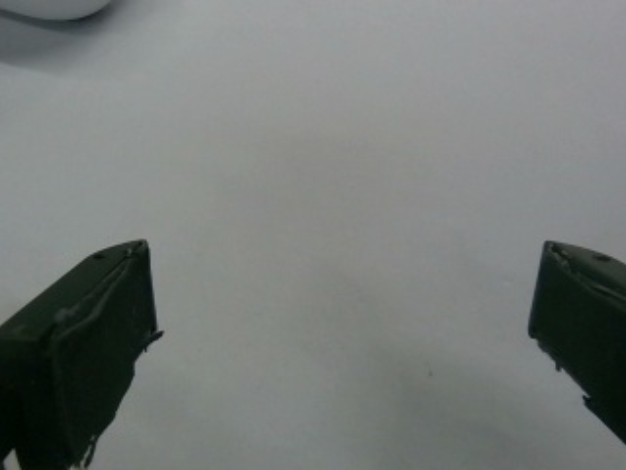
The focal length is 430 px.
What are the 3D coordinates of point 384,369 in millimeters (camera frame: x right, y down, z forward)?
(23, 44, 139)

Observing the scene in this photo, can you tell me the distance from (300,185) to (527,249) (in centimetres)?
9.1

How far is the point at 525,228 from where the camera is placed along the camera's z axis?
16.6cm

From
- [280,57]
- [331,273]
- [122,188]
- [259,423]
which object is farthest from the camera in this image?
[280,57]

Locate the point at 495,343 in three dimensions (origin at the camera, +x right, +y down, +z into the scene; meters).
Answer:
(0.061, 0.036, 0.143)

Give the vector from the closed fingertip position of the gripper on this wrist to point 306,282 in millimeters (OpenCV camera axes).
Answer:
(-9, 11, 42)

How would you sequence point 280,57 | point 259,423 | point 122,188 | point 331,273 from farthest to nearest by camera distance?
point 280,57
point 122,188
point 331,273
point 259,423

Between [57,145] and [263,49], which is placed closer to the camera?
[57,145]

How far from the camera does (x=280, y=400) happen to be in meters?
0.13

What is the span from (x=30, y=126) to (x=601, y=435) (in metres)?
0.26

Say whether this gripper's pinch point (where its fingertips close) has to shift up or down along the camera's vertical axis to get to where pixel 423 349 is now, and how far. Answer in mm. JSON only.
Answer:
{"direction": "down", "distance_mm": 32}

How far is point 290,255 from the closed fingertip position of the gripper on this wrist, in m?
0.05

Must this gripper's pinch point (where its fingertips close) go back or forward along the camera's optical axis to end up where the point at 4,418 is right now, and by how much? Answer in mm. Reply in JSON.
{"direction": "back", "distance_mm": 53}

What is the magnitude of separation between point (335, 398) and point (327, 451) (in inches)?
0.60

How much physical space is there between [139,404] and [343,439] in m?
0.07

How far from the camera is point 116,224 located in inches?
6.58

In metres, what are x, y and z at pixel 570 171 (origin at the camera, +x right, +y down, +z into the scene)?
(0.108, -0.027, 0.180)

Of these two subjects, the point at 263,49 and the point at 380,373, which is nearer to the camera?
the point at 380,373

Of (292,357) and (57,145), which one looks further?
(57,145)

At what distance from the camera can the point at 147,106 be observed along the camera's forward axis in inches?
7.94

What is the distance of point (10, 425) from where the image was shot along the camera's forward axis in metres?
0.06

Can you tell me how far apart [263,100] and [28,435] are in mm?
171

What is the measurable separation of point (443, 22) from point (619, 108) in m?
0.10

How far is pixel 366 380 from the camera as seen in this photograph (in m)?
0.14

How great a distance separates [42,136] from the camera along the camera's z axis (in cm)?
19.3

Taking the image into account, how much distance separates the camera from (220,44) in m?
0.23

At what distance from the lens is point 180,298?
151 millimetres
